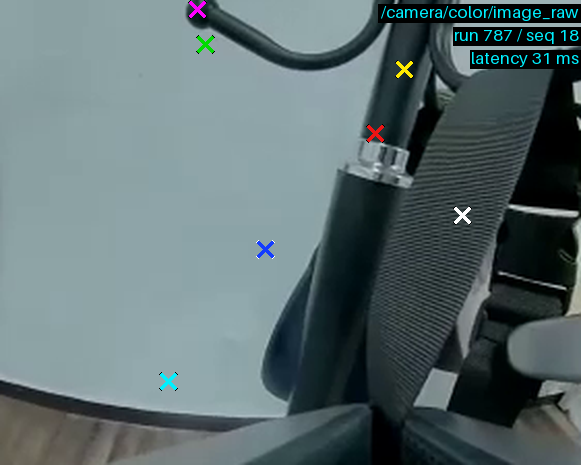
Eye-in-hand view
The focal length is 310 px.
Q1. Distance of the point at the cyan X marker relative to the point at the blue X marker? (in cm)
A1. 52

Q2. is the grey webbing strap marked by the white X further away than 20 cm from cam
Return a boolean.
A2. false

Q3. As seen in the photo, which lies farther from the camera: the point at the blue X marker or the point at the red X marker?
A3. point at the blue X marker

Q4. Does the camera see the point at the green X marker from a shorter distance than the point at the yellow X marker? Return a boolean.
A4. false

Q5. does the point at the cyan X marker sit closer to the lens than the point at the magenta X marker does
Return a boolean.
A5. false

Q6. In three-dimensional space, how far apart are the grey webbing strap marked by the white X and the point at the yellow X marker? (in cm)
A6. 11

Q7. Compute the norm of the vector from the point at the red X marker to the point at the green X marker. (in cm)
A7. 64

